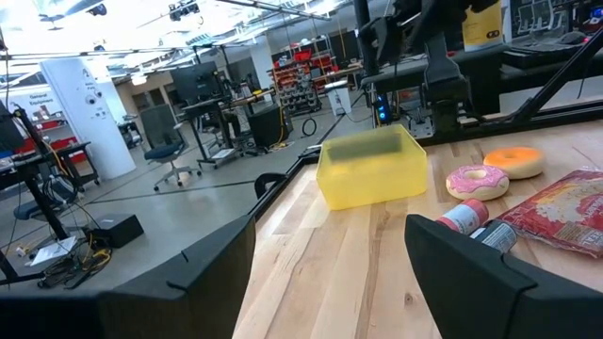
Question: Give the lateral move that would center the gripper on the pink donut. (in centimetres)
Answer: right 24.1 centimetres

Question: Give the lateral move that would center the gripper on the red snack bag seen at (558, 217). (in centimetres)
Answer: right 27.1 centimetres

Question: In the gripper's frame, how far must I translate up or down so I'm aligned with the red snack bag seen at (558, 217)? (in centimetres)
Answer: down 10.6 centimetres

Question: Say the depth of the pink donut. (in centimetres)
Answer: 43.9 centimetres

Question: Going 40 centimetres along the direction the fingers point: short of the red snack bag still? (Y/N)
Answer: N

